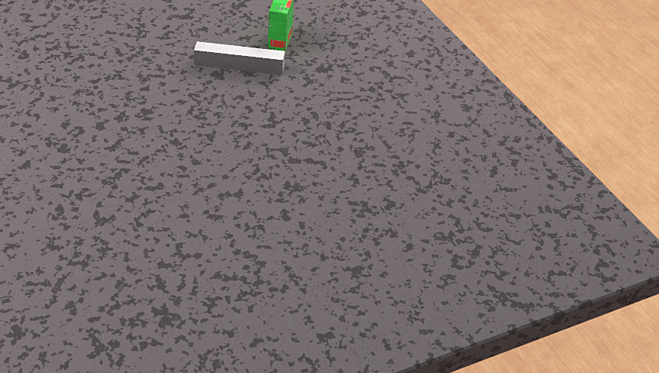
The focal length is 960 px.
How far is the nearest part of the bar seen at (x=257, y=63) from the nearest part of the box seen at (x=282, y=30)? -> 2.7 cm
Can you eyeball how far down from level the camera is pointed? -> 42°
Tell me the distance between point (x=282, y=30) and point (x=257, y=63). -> 5.3 cm
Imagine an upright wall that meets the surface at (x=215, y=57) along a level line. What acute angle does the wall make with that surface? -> 1°
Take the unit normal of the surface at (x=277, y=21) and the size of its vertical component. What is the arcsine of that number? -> 0°
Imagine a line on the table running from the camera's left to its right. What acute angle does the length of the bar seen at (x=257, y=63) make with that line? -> 6°
